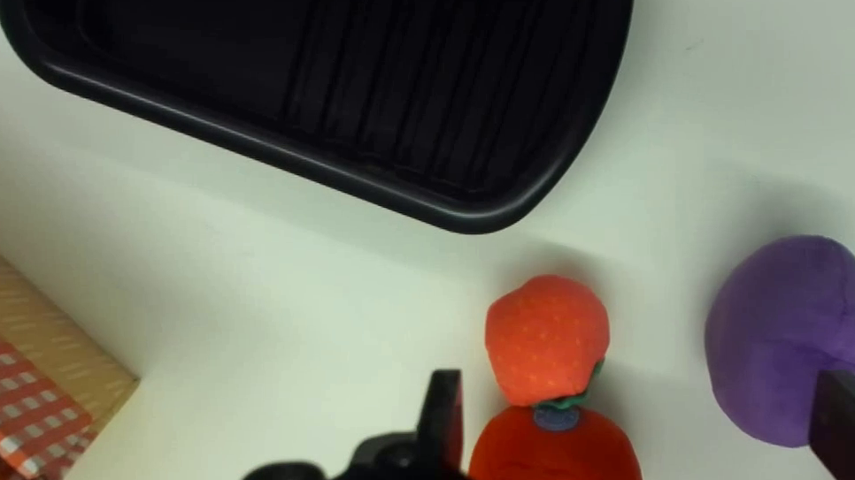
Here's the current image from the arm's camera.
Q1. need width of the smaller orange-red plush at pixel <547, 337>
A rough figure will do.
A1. 5 centimeters

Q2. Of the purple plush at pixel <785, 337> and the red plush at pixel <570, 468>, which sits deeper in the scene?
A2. the red plush

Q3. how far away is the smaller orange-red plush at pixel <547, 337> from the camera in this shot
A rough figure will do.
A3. 27 centimeters

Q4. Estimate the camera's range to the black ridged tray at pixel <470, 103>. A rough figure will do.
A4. 29 centimeters

